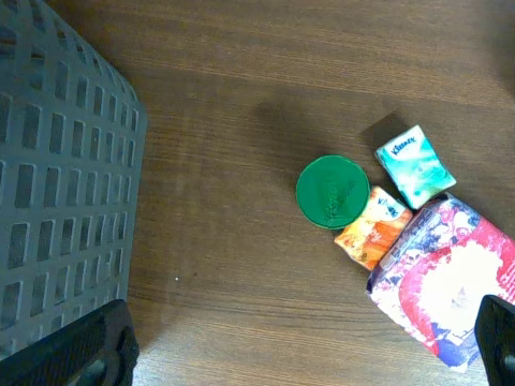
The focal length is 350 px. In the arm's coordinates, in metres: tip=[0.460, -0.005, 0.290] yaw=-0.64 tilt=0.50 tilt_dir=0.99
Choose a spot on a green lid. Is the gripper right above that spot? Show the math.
Green lid: pixel (333, 187)
Going straight down, the gripper lands at: (314, 236)
Error right in the image ≈ 0.017 m
Error up in the image ≈ 0.050 m
Image right, in the arm's axes = (cos(yaw), sin(yaw)) = (cos(-0.64), sin(-0.64)) = (0.802, -0.597)
Image up, in the arm's axes = (-sin(yaw), cos(yaw)) = (0.597, 0.802)
Move = error right × image right + error up × image up = 0.017 × (0.802, -0.597) + 0.050 × (0.597, 0.802) = (0.043, 0.030) m
Goal = tip + move = (0.460, -0.005) + (0.043, 0.030) = (0.503, 0.025) m
Length of the move = √(0.043² + 0.030²) = 0.052 m
Lined up (within 0.02 m)? 0.052 ≥ 0.02, so no
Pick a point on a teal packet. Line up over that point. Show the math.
Teal packet: pixel (407, 156)
Going straight down, the gripper lands at: (314, 236)
Error right in the image ≈ 0.096 m
Error up in the image ≈ 0.087 m
Image right, in the arm's axes = (cos(yaw), sin(yaw)) = (cos(-0.64), sin(-0.64)) = (0.802, -0.597)
Image up, in the arm's axes = (-sin(yaw), cos(yaw)) = (0.597, 0.802)
Move = error right × image right + error up × image up = 0.096 × (0.802, -0.597) + 0.087 × (0.597, 0.802) = (0.129, 0.012) m
Goal = tip + move = (0.460, -0.005) + (0.129, 0.012) = (0.589, 0.007) m
Length of the move = √(0.129² + 0.012²) = 0.130 m
Lined up before moving (within 0.02 m)? 0.130 ≥ 0.02, so no
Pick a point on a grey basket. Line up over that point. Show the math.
Grey basket: pixel (54, 116)
Going straight down, the gripper lands at: (314, 236)
Error right in the image ≈ -0.179 m
Error up in the image ≈ 0.093 m
Image right, in the arm's axes = (cos(yaw), sin(yaw)) = (cos(-0.64), sin(-0.64)) = (0.802, -0.597)
Image up, in the arm's axes = (-sin(yaw), cos(yaw)) = (0.597, 0.802)
Move = error right × image right + error up × image up = -0.179 × (0.802, -0.597) + 0.093 × (0.597, 0.802) = (-0.088, 0.181) m
Goal = tip + move = (0.460, -0.005) + (-0.088, 0.181) = (0.372, 0.176) m
Length of the move = √((-0.088)² + 0.181²) = 0.201 m
Lined up before moving (within 0.02 m)? 0.201 ≥ 0.02, so no
